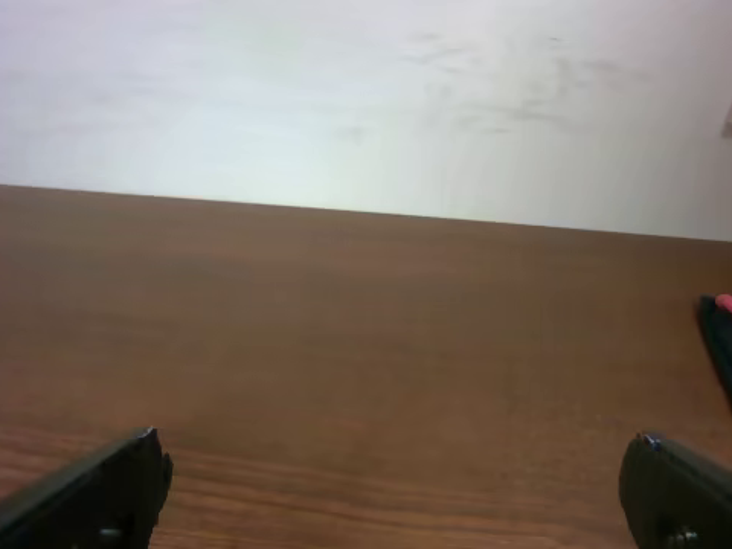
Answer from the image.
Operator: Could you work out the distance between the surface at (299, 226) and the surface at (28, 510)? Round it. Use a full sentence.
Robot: The surface at (299, 226) and the surface at (28, 510) sit about 53 cm from each other.
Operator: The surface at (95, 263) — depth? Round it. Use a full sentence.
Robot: The distance from the camera to the surface at (95, 263) comes out to 50 cm.
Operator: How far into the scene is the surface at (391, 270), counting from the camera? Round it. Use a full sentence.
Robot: The surface at (391, 270) is at a depth of 50 cm.
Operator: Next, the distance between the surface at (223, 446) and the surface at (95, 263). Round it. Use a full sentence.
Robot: The direct distance between the surface at (223, 446) and the surface at (95, 263) works out to 29 cm.
